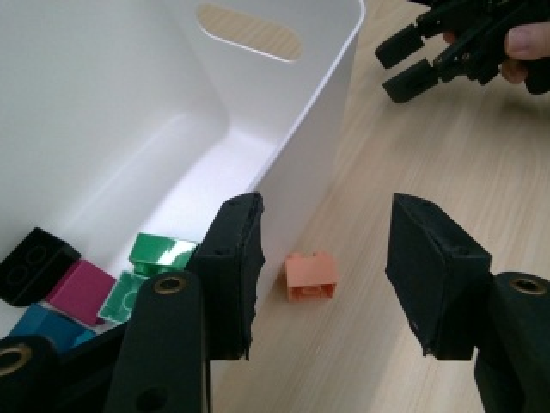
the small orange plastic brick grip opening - 33 mm
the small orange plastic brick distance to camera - 239 mm
